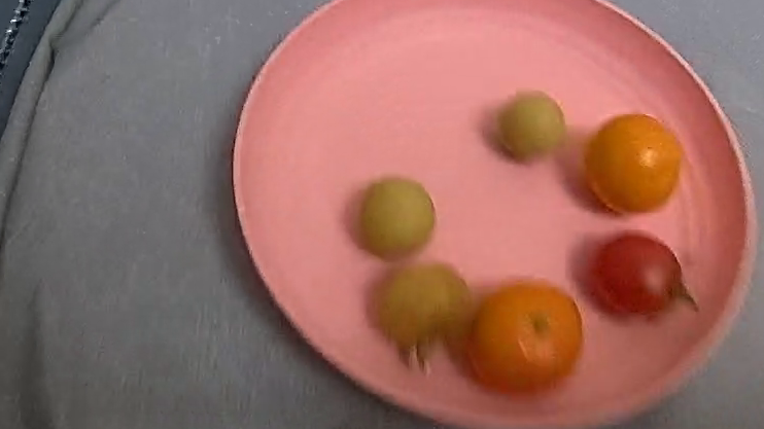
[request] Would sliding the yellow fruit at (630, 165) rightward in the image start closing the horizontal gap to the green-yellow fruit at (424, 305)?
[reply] no
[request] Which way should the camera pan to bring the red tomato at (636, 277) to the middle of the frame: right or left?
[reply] right
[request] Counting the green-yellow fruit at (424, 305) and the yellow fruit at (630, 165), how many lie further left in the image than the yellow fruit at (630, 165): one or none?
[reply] one
